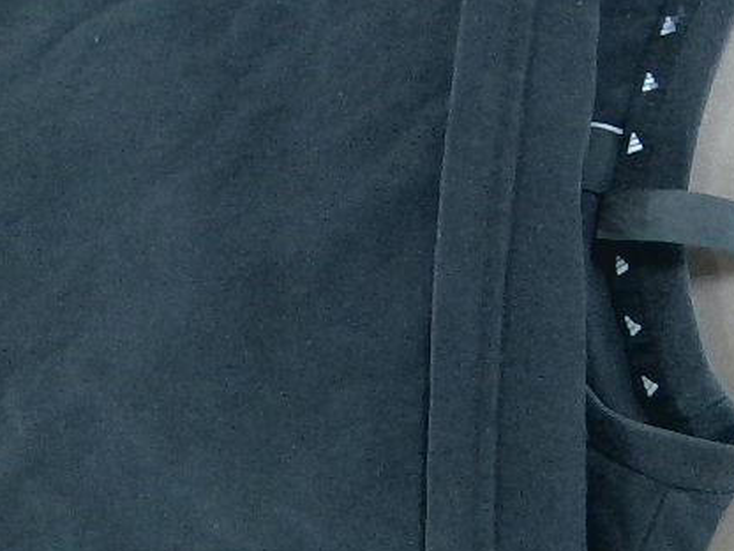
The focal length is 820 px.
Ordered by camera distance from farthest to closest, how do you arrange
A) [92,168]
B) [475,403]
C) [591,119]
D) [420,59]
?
[92,168], [420,59], [591,119], [475,403]

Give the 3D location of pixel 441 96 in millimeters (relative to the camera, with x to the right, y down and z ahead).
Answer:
(25, -59, 271)

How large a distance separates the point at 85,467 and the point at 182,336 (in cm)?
5.7

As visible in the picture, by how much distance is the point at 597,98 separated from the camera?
25.7 centimetres

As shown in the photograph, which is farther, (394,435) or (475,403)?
(394,435)

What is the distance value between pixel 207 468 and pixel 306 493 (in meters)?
0.036

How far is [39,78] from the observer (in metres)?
0.322

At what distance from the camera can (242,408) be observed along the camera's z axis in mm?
276

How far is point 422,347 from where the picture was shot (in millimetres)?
262

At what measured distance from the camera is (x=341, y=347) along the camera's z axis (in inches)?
10.59

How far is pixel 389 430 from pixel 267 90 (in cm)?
12.6

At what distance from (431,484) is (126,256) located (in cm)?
14.0

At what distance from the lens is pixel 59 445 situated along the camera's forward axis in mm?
294

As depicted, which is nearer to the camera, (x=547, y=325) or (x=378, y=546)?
(x=547, y=325)

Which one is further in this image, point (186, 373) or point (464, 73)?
point (186, 373)

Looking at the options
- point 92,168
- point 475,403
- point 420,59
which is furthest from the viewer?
point 92,168

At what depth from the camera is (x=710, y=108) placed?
0.251 m

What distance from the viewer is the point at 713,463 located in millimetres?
223

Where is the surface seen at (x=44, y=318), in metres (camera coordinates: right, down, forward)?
(-0.117, 0.016, 0.306)

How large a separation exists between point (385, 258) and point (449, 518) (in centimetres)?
8.6

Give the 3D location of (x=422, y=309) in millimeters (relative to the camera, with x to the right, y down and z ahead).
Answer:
(18, 11, 263)

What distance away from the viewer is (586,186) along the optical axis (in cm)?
25.4
